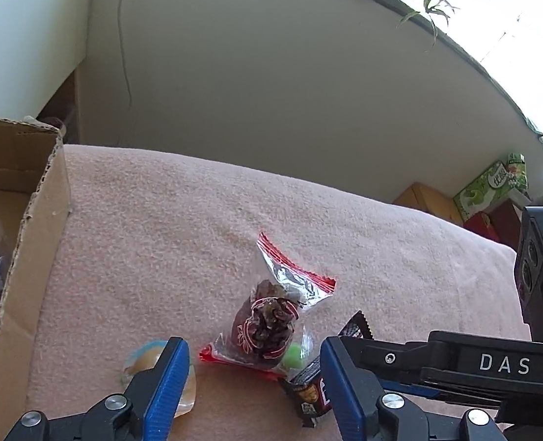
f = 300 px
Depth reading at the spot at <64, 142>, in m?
0.531
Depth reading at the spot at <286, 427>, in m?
0.146
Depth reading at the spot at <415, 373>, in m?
0.104
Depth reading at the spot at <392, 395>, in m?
0.070
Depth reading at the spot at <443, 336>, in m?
0.095
